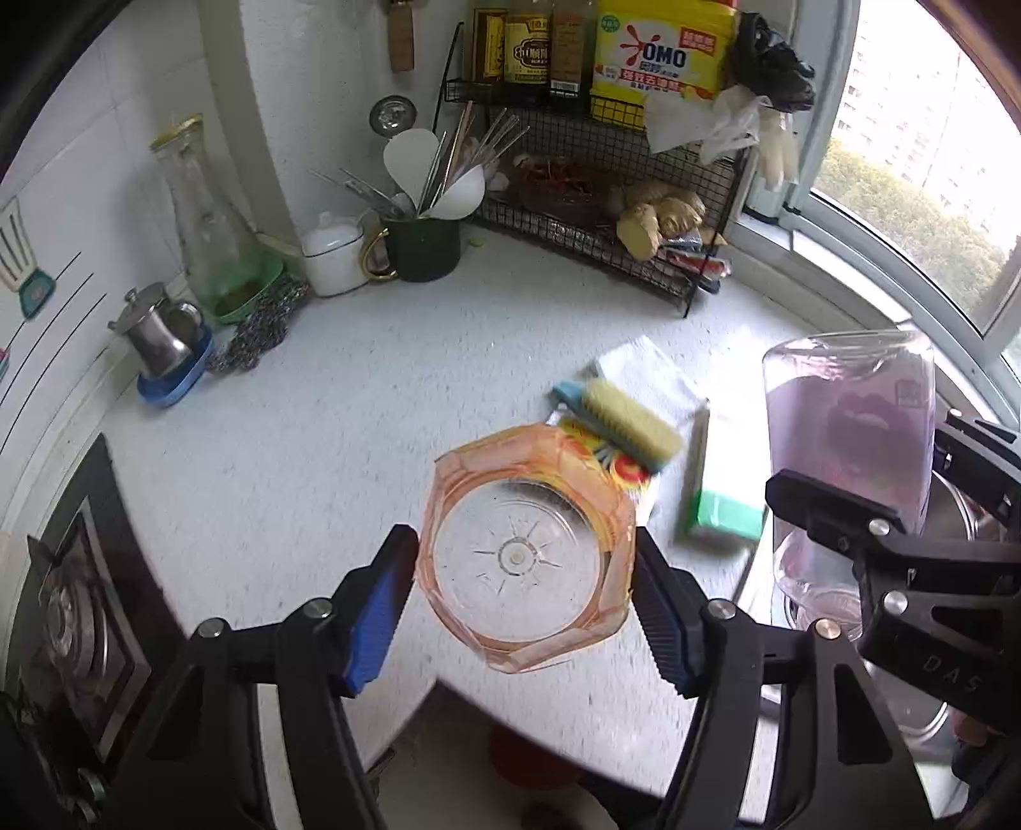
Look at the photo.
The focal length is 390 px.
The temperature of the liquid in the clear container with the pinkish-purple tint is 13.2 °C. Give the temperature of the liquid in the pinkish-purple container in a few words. 13.2 °C
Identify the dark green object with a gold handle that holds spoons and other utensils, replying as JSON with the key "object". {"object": "mug"}
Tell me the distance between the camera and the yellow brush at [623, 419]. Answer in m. 0.270 m from the camera.
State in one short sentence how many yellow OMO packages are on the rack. There is one yellow OMO package on the rack.
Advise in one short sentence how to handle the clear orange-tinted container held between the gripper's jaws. Grip it gently but firmly by its sides, as it may be breakable.
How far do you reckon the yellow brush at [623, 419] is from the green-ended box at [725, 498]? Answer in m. It comes to 0.093 m.
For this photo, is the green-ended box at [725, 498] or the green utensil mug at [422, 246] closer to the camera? the green-ended box
